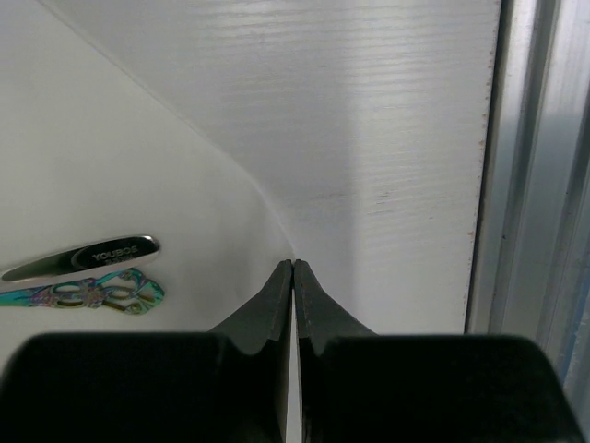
camera to the spot at pixel column 62, row 326 distance pls
Answer in millimeters.

179 mm

Camera distance of the spot at pixel column 263, row 70? Answer in millimeters.

145 mm

Is the camera more than 80 mm away from the spot at pixel column 504, row 125? True or false?

True

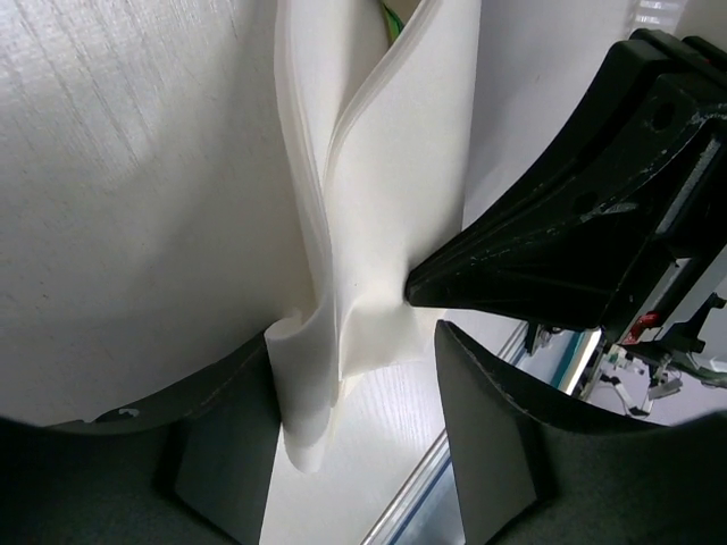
camera to the spot at pixel column 537, row 341 distance pls
Answer in millimeters.

492 mm

Camera distance of the spot at pixel column 653, row 240? Answer in millimeters.

146 mm

Is the camera more than 170 mm away from the spot at pixel column 389, row 412? True or false?

True

